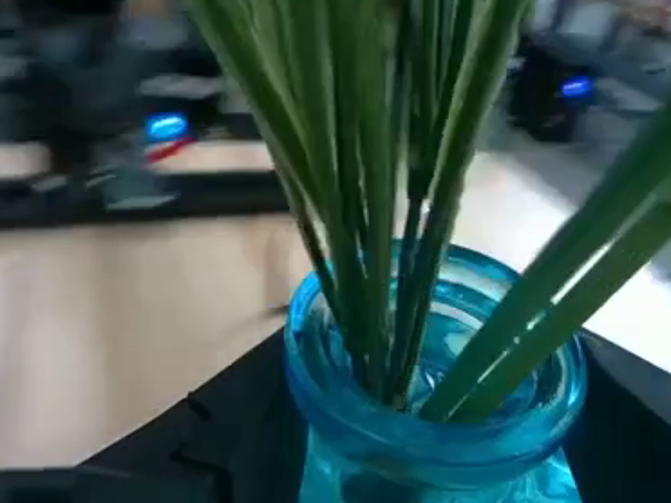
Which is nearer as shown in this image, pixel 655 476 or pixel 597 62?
pixel 655 476

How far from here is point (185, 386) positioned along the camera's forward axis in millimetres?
443

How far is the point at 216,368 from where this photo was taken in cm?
46.0

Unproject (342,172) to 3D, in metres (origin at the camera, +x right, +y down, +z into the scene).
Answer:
(0.001, -0.010, 0.077)

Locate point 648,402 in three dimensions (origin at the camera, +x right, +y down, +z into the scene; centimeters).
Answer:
(3.8, 1.8, 6.8)

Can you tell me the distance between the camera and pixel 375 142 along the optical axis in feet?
0.247

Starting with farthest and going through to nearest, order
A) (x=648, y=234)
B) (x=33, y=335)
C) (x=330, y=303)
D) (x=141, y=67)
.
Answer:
(x=33, y=335) → (x=141, y=67) → (x=330, y=303) → (x=648, y=234)

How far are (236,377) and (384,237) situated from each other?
2.8 cm

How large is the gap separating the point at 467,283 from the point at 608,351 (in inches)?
1.08

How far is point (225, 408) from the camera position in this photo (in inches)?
2.91

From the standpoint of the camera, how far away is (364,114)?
73mm

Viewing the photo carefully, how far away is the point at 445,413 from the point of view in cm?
8.2

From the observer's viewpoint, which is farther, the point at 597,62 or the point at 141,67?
the point at 597,62

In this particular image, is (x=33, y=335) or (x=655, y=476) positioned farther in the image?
(x=33, y=335)

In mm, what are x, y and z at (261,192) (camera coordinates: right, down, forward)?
(-81, -66, 666)

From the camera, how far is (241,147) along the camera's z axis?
2.479 feet

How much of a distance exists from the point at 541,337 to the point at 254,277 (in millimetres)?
499

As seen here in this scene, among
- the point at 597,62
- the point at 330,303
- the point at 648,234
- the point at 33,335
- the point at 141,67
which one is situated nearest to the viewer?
the point at 648,234

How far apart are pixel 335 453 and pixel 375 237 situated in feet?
0.099

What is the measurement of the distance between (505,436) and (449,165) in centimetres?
3.7

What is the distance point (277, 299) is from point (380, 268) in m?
0.461

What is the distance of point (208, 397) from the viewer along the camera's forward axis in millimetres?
77

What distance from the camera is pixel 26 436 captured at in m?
0.391
